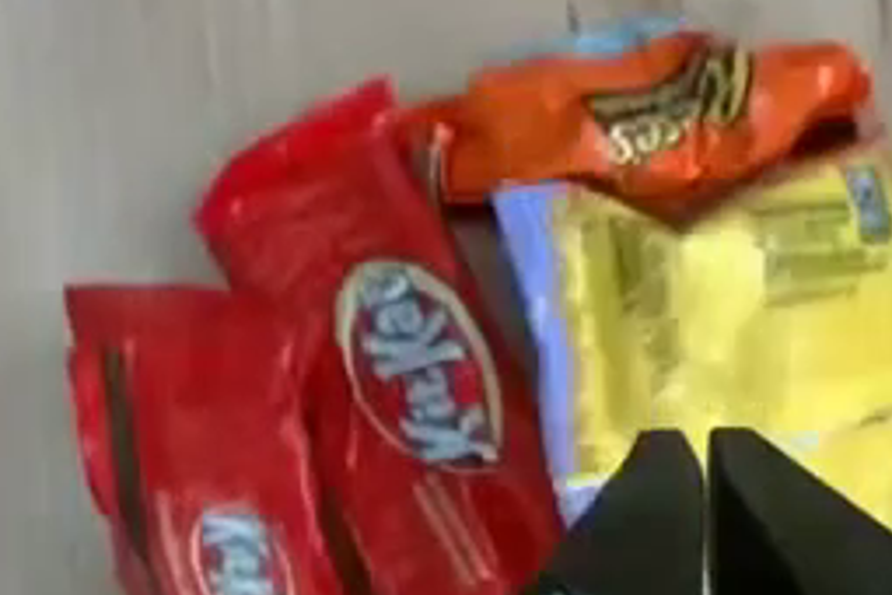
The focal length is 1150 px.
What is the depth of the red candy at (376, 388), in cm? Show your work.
True size ≈ 2.7 cm
Endpoints: (314, 418), (491, 333)
Size in pixels = sqrt((491 - 314)^2 + (418 - 333)^2) = 196 px
Distance from the camera = focal length * true size / size in pixels = 1150 * 2.7 / 196 = 15.8 cm
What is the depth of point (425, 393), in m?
0.157
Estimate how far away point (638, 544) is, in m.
0.081
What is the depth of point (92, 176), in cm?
17.1
